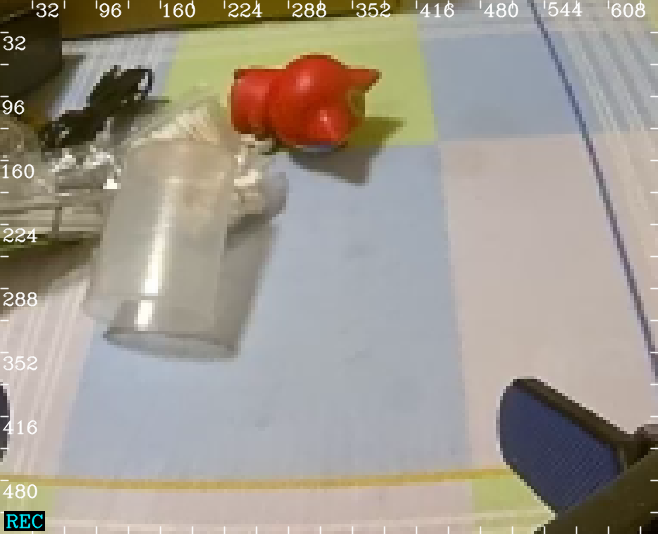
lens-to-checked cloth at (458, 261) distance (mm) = 309
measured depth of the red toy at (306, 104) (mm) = 332
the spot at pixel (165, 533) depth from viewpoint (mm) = 240
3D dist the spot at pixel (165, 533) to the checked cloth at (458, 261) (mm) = 156
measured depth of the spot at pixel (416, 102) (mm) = 384
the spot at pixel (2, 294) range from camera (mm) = 314
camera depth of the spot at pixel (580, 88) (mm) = 381
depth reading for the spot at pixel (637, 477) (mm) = 80
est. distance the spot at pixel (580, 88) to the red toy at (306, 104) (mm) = 154
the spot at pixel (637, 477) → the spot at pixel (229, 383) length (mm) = 212
